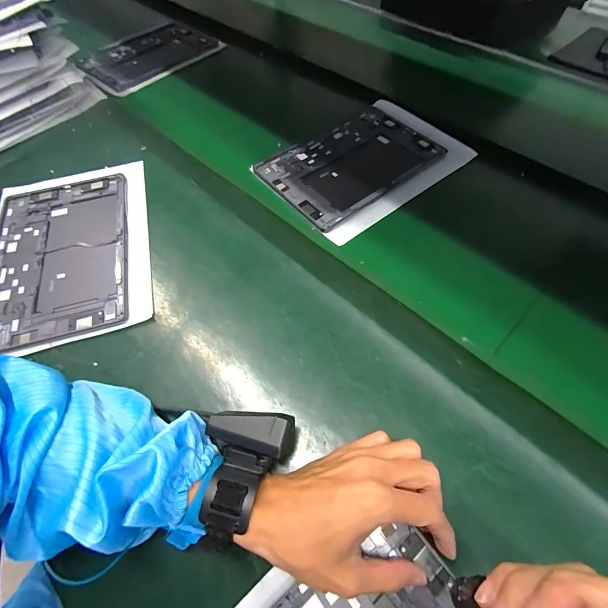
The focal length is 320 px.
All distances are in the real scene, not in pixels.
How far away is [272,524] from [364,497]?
6.6cm

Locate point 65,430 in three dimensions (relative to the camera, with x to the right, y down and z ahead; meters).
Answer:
(-0.181, 0.096, 0.246)

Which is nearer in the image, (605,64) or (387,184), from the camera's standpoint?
(387,184)

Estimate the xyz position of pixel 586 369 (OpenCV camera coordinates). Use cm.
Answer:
(28.1, 6.6, 32.3)

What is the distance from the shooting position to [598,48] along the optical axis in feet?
2.207

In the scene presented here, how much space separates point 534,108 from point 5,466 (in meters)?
0.972

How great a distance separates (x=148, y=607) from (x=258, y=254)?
1.089 feet

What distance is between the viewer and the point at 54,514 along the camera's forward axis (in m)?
0.236

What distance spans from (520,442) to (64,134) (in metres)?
0.764

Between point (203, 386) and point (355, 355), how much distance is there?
0.517ft

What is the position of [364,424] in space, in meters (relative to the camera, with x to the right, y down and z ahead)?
(0.056, 0.112, 0.301)

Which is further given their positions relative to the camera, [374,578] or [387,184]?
[387,184]

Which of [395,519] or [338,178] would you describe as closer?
[395,519]

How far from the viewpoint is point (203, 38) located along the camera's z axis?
0.742 meters

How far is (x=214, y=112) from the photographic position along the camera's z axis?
588 mm

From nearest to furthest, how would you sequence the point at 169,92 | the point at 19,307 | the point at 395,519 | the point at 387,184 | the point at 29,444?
1. the point at 395,519
2. the point at 29,444
3. the point at 19,307
4. the point at 387,184
5. the point at 169,92

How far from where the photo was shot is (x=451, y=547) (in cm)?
23.3

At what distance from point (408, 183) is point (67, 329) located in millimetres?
470

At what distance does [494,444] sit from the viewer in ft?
0.944

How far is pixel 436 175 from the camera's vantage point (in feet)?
1.560

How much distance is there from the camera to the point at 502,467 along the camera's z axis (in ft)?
0.920

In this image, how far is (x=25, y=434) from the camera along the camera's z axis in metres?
0.235

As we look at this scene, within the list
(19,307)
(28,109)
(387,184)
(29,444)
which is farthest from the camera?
(28,109)
